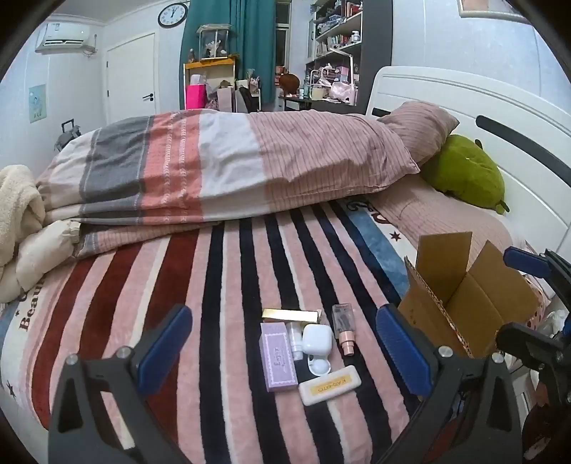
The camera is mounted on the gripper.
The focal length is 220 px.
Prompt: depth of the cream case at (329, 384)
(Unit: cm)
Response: About 24.3 cm.

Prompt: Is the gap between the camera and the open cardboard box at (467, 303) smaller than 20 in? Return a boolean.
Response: true

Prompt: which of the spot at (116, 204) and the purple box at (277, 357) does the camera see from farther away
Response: The spot at (116, 204).

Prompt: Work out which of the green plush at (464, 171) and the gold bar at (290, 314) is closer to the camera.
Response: The gold bar is in front.

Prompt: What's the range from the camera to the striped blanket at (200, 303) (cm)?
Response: That's 35.8 cm.

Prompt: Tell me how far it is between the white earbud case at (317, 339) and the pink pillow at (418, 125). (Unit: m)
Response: I get 0.639 m.

